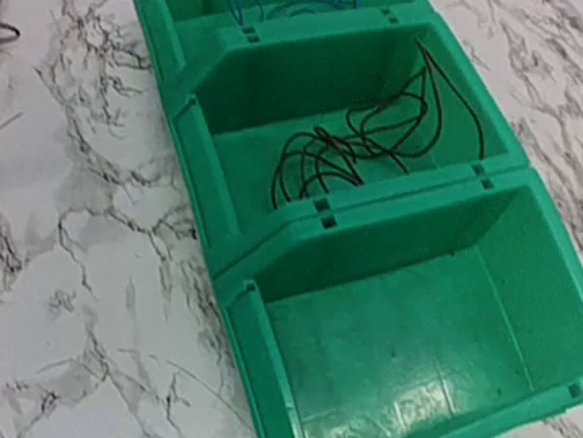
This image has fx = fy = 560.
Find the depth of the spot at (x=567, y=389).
9.2 inches
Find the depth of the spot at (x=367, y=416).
11.6 inches
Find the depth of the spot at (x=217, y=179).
11.9 inches
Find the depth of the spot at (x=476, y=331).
12.7 inches
